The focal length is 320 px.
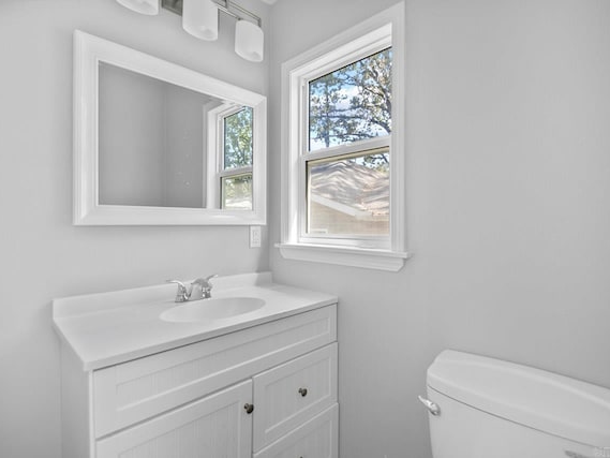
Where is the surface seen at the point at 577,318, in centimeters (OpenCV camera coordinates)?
(77, 25, 90)

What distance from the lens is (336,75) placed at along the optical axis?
5.32ft

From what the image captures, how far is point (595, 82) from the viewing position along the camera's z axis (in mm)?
862

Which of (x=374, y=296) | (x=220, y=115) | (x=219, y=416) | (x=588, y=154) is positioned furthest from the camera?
(x=220, y=115)

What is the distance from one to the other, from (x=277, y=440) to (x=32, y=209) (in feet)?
3.98

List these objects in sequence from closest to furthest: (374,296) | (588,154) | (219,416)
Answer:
(588,154) → (219,416) → (374,296)

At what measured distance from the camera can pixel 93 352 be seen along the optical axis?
2.77 ft

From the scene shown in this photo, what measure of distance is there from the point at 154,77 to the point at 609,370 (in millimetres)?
1860

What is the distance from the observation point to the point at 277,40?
1827mm

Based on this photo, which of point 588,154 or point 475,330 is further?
point 475,330

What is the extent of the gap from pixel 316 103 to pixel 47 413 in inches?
68.6

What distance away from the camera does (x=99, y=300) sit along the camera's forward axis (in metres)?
1.23

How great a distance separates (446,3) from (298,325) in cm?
133

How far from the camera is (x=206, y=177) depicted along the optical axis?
1557 mm

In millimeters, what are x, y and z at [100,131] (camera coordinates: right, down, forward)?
(-794, -377, 1231)

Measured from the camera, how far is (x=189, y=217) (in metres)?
1.48

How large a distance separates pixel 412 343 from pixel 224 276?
0.94 meters

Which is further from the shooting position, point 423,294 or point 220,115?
point 220,115

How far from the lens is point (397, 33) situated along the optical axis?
4.16 feet

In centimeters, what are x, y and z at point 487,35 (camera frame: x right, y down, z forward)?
(60, -63, 105)

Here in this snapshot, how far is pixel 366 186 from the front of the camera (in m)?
1.49

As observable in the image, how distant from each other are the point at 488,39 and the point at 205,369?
1.41 m
